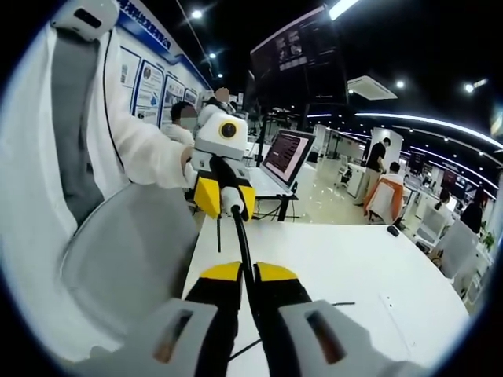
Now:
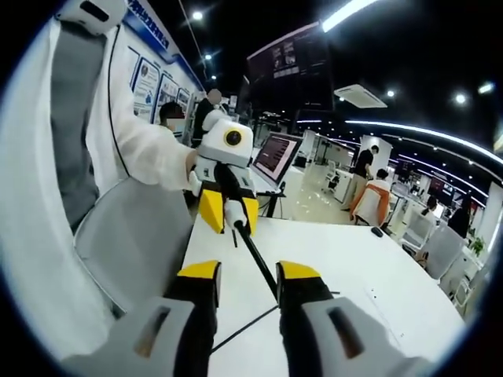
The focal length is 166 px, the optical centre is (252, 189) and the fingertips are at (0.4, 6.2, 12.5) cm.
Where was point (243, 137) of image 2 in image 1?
[238, 129]
